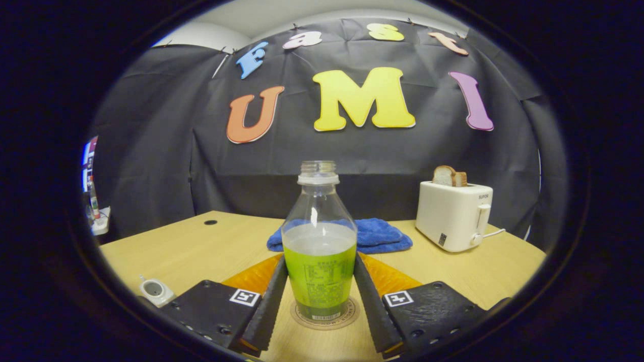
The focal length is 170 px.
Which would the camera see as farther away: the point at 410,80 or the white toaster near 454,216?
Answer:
Between the point at 410,80 and the white toaster near 454,216, the object deeper in the scene is the point at 410,80.
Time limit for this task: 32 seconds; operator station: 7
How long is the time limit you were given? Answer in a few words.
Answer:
32 seconds
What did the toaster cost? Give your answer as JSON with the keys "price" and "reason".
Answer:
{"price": null, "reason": "can't tell the cost from the photo"}
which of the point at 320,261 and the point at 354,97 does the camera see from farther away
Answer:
Given the point at 320,261 and the point at 354,97, the farther one from the lens is the point at 354,97.
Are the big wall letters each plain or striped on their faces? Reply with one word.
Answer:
Plain
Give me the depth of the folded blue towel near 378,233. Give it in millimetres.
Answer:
From the lens, the folded blue towel near 378,233 is about 362mm away.
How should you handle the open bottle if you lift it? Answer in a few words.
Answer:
Keep it upright to avoid spills.
